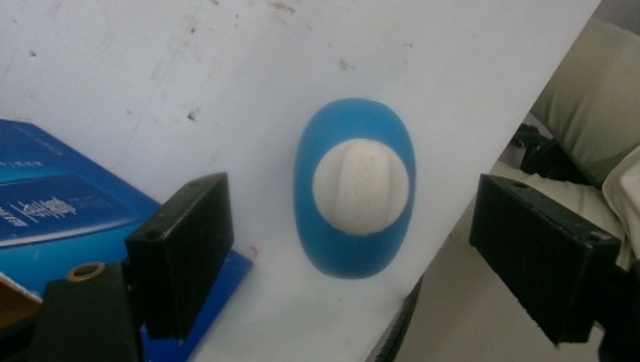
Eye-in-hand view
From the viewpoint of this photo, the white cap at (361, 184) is 10.1 centimetres away.
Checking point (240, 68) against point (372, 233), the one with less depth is point (372, 233).
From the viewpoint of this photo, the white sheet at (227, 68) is 29.2 centimetres away.
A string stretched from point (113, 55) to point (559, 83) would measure 51.8 centimetres.
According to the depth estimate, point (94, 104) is 29.8 centimetres from the camera.
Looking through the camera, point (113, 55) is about 29.4 centimetres away.
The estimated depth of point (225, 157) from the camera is 29.9 centimetres.
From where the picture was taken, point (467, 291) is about 98.5 centimetres away.
